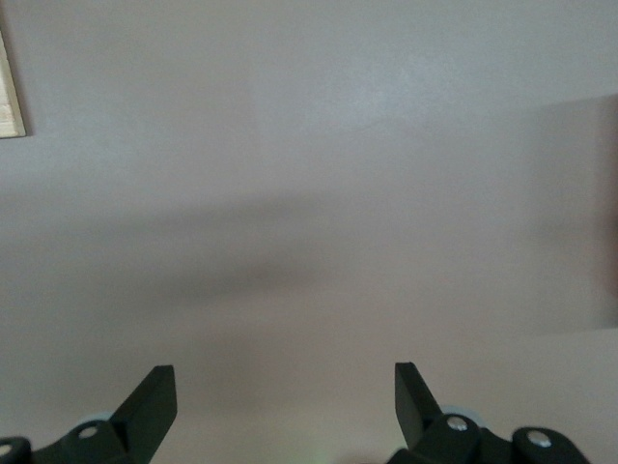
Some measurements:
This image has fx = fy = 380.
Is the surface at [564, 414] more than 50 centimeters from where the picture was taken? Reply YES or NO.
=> YES
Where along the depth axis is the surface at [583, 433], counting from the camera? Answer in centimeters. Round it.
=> It's 60 centimeters away.
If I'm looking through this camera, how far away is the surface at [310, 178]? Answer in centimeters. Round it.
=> Roughly 52 centimeters from the viewpoint.
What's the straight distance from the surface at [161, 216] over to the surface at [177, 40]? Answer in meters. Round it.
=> Straight line: 0.24 meters.
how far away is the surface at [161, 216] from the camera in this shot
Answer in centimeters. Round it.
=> Around 54 centimeters.
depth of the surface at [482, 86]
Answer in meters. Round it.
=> Its depth is about 0.48 meters.
